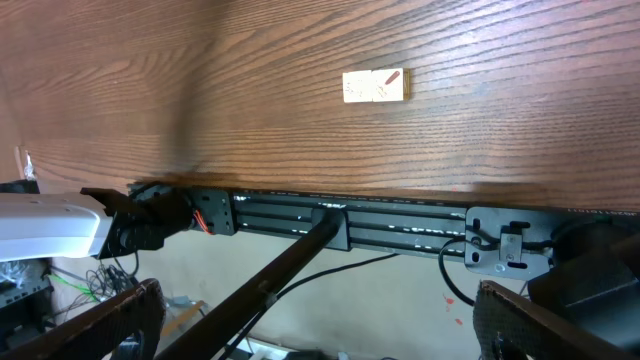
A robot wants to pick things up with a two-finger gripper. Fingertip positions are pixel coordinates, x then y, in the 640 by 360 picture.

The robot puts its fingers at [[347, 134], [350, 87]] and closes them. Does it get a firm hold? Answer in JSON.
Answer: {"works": false, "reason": "finger_hits_object"}

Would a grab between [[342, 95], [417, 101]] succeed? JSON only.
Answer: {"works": true}

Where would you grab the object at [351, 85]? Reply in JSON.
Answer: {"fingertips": [[378, 110], [379, 60]]}

